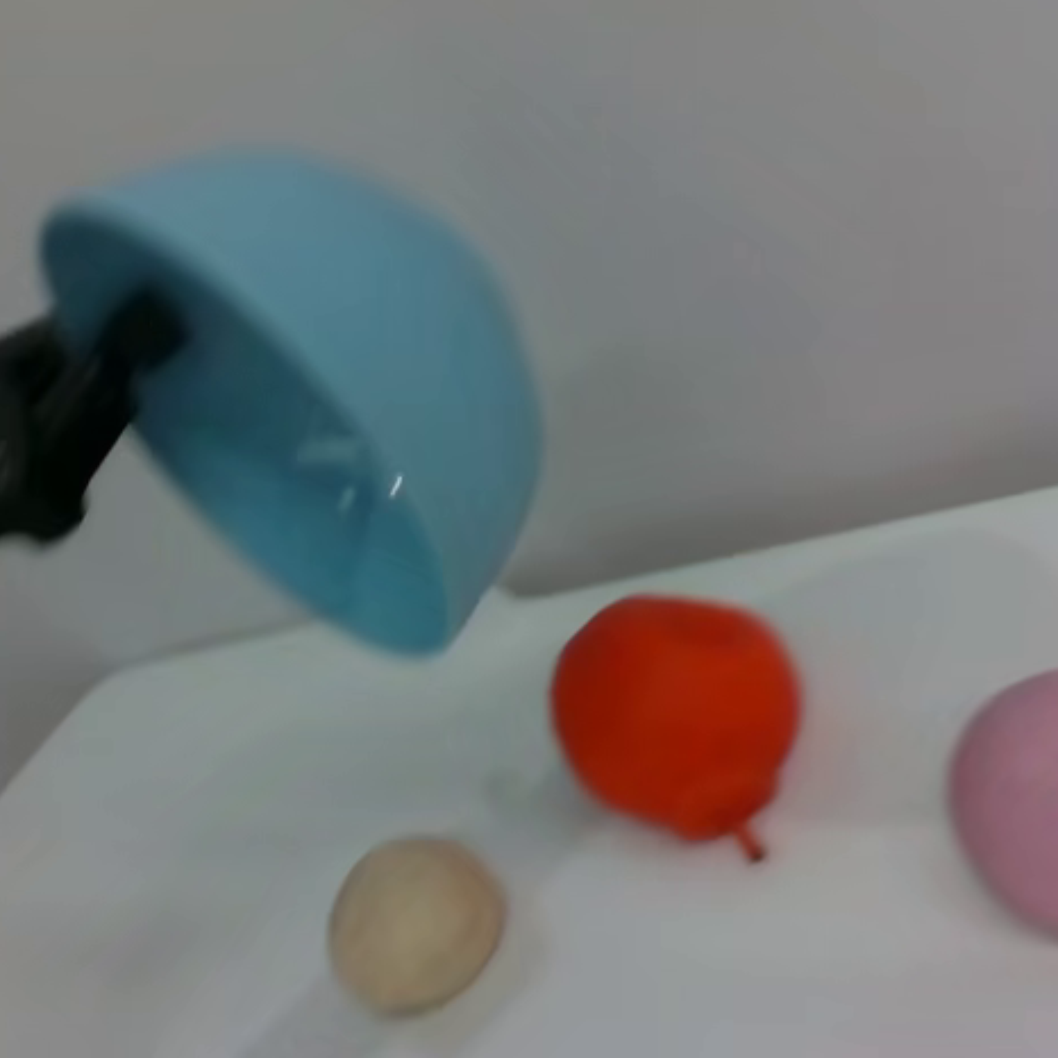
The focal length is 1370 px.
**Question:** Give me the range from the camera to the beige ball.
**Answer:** I'd estimate 0.455 metres.

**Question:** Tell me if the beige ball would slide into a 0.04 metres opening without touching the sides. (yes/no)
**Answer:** no

